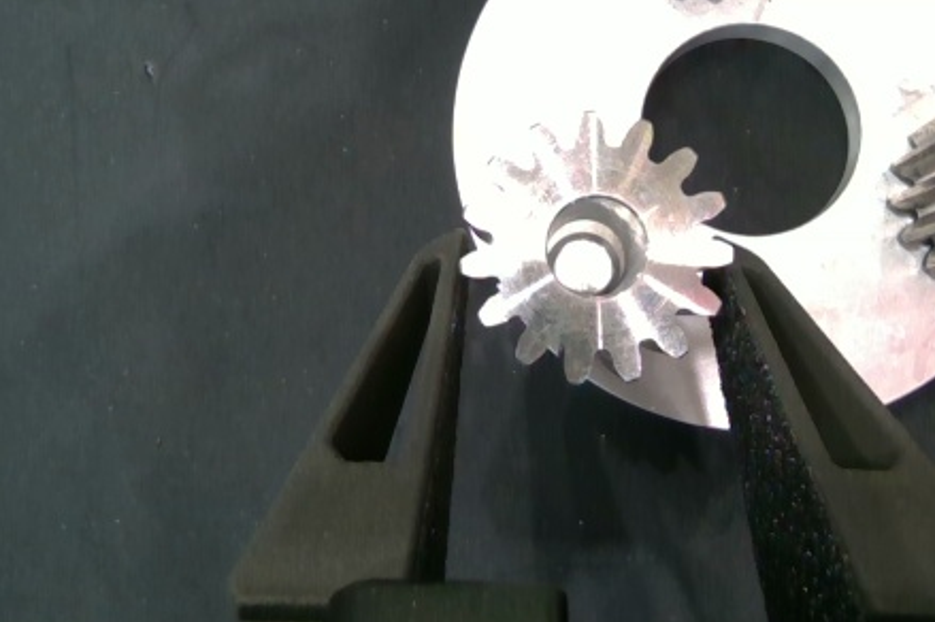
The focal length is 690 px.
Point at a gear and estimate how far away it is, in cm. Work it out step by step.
Location: (597, 254)
Edge pixels: (488, 241), (732, 261)
Size in the image = √((732 − 488)² + (261 − 241)²) = 245 px
Physical size ≈ 3.8 cm
Distance from the camera = focal length × physical size ÷ size in the image = 690 × 3.8 ÷ 245 = 10.7 cm
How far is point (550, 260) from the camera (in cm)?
10.6
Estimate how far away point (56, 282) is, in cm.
16.8
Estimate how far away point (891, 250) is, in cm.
15.9
